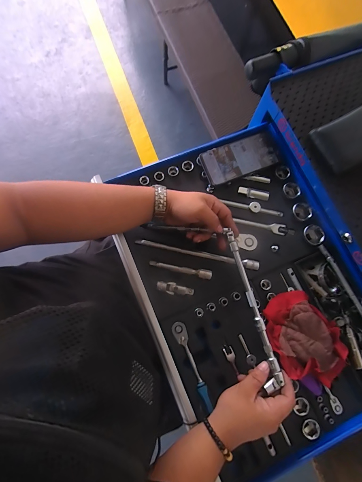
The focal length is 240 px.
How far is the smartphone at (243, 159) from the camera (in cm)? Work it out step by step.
Edges: (204, 171), (273, 148)
True span across the view: about 15.1 cm
Apparent span = sqrt((273 - 204)^2 + (171 - 148)^2) = 73 px
Distance = focal length * true span / apparent span = 240 * 15.1 / 73 = 49.6 cm
